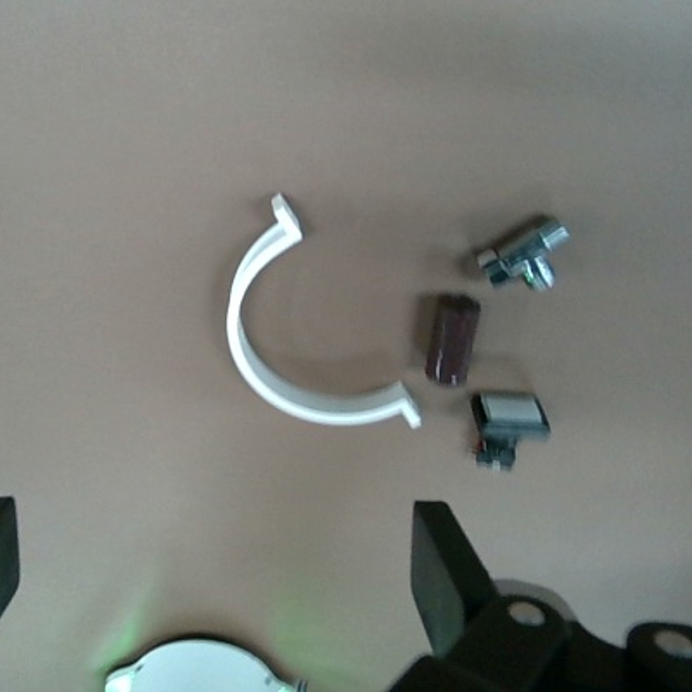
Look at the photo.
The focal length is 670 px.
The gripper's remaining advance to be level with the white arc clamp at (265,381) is 32.8 centimetres.
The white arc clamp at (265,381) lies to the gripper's right.
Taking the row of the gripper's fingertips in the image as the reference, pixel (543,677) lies below it.
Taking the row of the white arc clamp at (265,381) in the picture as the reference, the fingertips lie below it.
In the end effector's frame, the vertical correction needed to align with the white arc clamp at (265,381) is 3.8 centimetres down.
